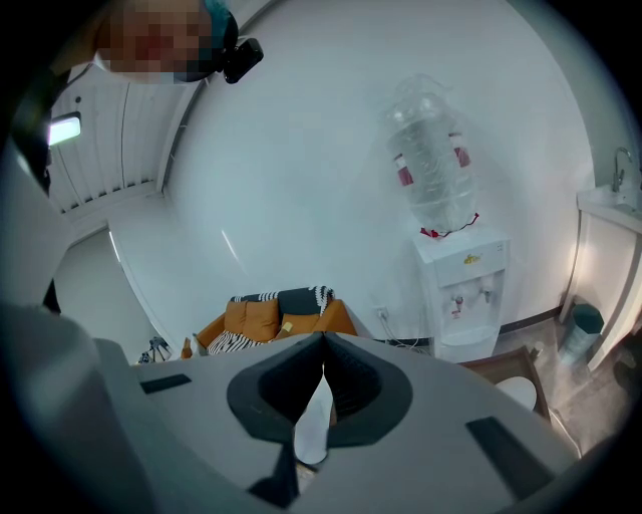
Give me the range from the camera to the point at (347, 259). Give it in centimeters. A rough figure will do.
The depth is 87 cm.

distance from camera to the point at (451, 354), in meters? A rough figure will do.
It's 0.46 m away.

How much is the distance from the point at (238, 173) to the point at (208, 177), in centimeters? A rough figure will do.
About 50 cm, straight-line.

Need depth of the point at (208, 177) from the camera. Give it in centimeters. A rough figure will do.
It's 111 cm away.

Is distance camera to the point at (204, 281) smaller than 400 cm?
yes

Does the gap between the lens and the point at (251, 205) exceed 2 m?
no

